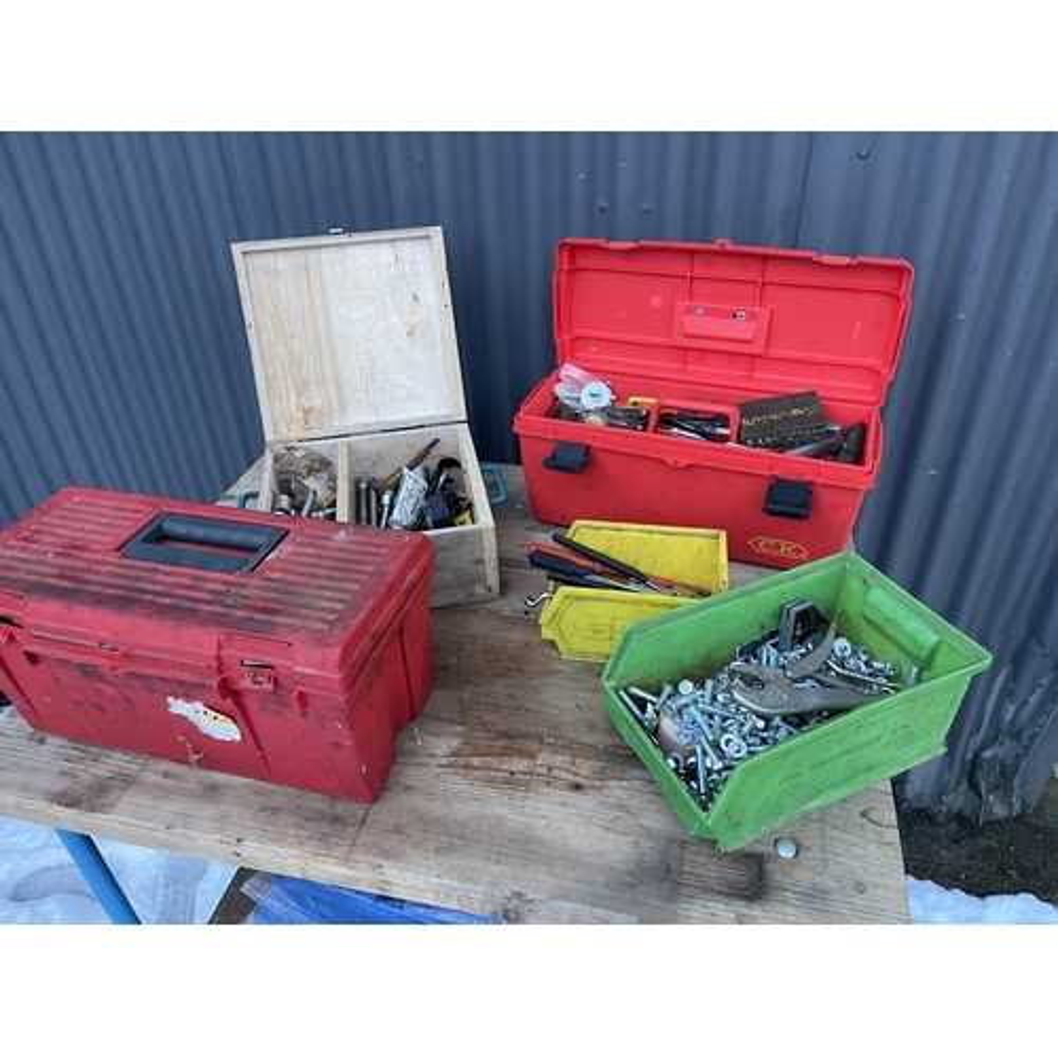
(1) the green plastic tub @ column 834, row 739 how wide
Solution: 220 millimeters
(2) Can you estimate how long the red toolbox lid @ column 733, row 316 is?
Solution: 419 millimeters
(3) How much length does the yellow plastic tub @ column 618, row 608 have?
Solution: 230 millimeters
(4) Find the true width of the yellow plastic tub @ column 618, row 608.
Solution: 124 millimeters
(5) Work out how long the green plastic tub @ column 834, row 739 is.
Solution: 353 millimeters
